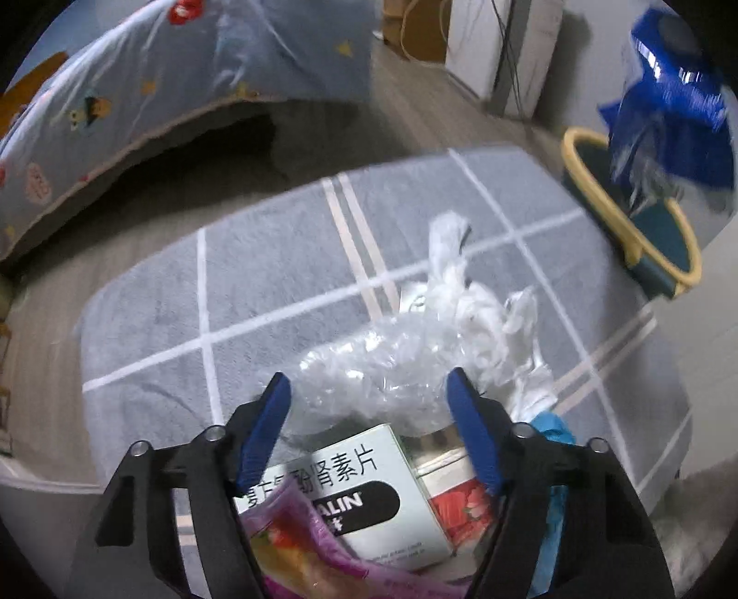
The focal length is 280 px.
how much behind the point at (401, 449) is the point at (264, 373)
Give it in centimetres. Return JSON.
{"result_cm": 5.1}
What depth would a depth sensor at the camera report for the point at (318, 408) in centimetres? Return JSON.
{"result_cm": 12.4}
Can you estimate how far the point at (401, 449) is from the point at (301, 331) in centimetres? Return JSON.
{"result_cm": 9.6}
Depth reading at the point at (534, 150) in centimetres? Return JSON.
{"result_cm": 66.2}
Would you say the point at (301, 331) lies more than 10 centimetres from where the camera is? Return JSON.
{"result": true}
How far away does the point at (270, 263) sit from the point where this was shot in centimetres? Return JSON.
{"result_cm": 19.6}
